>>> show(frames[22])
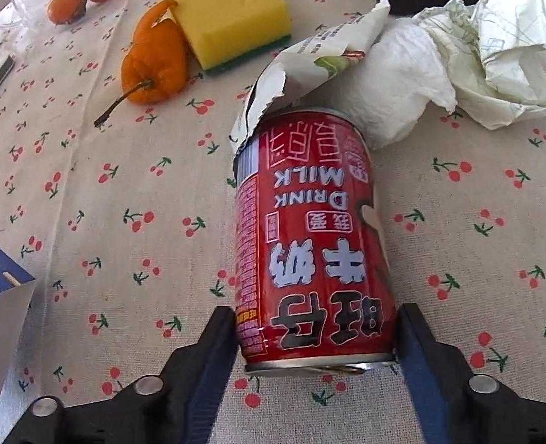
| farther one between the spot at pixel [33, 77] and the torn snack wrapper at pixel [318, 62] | The spot at pixel [33, 77] |
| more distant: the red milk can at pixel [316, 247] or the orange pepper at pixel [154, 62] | The orange pepper |
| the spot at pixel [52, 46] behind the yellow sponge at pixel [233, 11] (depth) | 104 millimetres |
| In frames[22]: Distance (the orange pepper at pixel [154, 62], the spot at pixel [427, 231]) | 175 millimetres |
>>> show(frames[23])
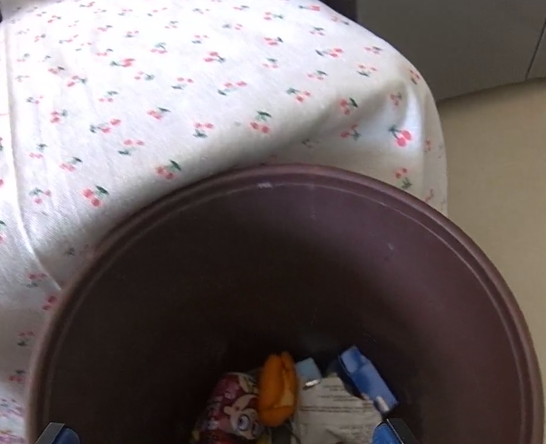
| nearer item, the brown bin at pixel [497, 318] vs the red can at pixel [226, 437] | The brown bin |
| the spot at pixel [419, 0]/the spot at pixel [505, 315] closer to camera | The spot at pixel [505, 315] |
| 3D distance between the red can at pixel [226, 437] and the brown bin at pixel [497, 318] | 278 millimetres |
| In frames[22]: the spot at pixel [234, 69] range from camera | 207 millimetres |
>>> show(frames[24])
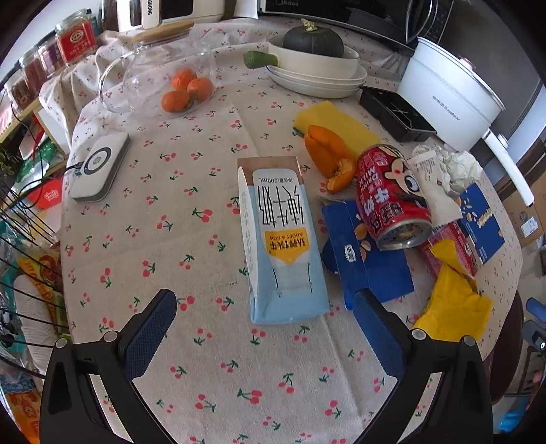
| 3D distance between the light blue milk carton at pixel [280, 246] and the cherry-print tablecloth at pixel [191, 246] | 77 millimetres |
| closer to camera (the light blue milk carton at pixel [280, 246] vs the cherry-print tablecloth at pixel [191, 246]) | The light blue milk carton |
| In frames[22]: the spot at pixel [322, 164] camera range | 113 millimetres |
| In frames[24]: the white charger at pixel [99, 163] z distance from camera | 172 millimetres |
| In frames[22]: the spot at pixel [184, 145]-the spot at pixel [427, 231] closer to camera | The spot at pixel [427, 231] |
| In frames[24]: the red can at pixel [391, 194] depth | 129 millimetres |
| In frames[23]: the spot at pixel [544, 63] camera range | 696 millimetres |
